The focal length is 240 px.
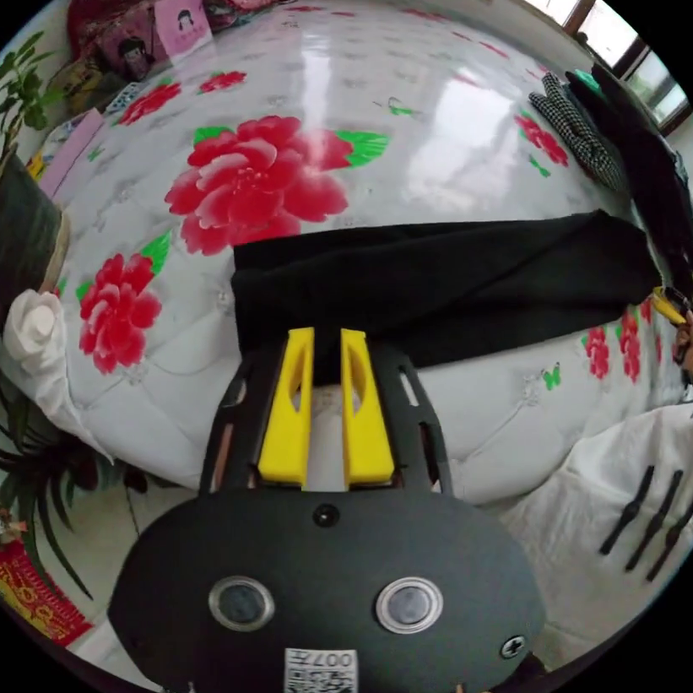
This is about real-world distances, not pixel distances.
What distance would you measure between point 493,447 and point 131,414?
411mm

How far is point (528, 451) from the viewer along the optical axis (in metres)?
0.233

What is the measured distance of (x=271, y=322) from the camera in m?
0.214

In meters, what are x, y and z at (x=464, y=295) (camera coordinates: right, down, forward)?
(0.129, -0.053, 0.238)

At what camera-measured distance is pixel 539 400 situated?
24.1 cm

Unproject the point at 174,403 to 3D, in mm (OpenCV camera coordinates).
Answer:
(-176, 62, 202)

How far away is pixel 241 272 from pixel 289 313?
66 mm

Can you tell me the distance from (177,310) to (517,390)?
15.57 inches

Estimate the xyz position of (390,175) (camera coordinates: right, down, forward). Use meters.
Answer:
(0.057, -0.208, 0.244)

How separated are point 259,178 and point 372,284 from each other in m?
0.191

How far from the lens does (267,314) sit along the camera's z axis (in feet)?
0.701

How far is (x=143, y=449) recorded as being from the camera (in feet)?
0.635

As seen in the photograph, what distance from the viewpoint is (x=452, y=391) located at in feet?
0.760

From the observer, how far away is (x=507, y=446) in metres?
0.230

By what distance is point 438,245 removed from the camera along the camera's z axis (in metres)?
0.237

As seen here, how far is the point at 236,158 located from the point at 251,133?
5.3 cm

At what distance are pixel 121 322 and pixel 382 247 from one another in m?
0.314

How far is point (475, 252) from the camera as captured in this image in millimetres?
243
